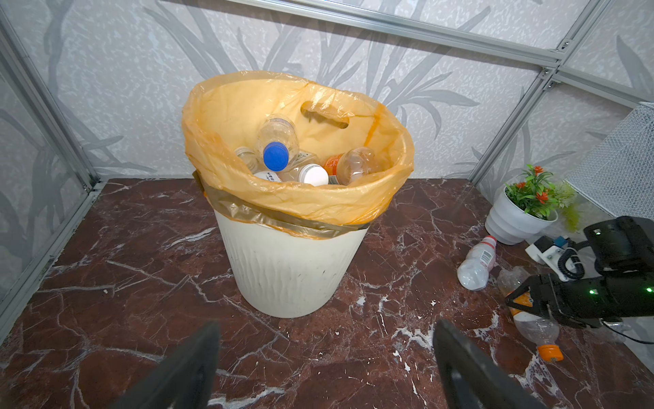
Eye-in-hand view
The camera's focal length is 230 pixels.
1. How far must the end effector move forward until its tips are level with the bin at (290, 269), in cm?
Close to 15.9cm.
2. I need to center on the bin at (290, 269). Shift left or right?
The bin at (290, 269)? left.
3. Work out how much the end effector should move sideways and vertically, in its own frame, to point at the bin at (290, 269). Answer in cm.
It's 4.5cm left and 11.2cm down in the gripper's frame.
